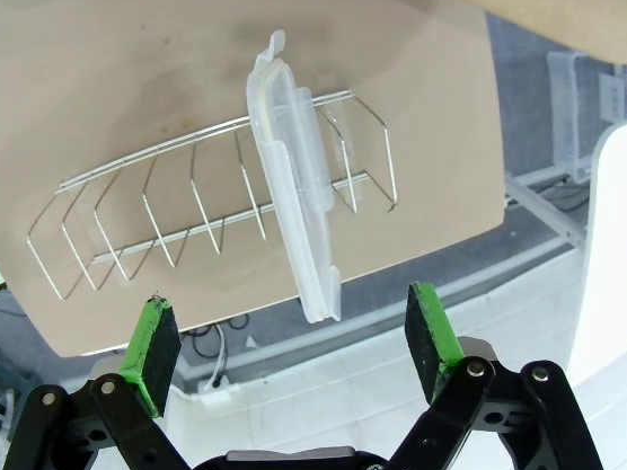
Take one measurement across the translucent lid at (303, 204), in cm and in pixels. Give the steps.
Real size ~ 17.8 cm
Edges: (267, 50), (329, 316)
Size in pixels = sqrt((329 - 267)**2 + (316 - 50)**2) = 273 px
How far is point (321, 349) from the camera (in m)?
1.625
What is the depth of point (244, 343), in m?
1.613
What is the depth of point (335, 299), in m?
0.299
